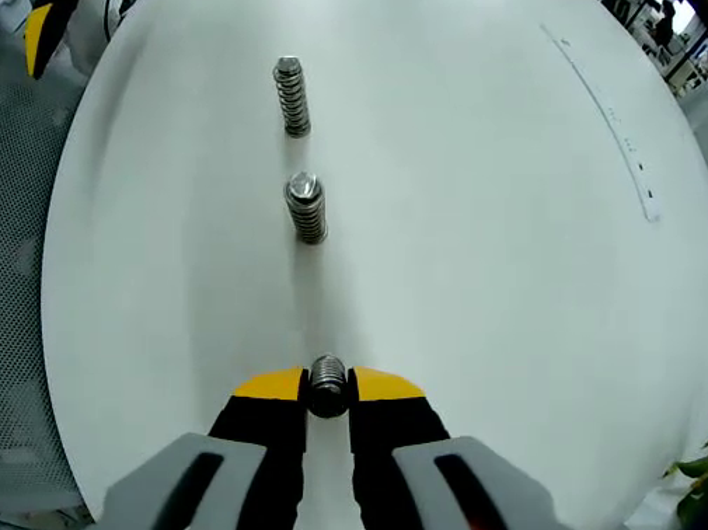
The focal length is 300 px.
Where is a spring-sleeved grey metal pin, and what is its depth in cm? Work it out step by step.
Position in the image: (304, 195)
Endpoints: (288, 211), (324, 205)
Apparent size = sqrt((324 - 288)**2 + (211 - 205)**2) = 36 px
Physical size ~ 1.4 cm
Depth = focal length * physical size / apparent size = 300 * 1.4 / 36 = 11.7 cm
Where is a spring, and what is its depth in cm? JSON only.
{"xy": [289, 73], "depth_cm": 13.0}
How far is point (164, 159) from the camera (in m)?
0.18
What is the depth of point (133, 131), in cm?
18.7
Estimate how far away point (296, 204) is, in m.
0.11
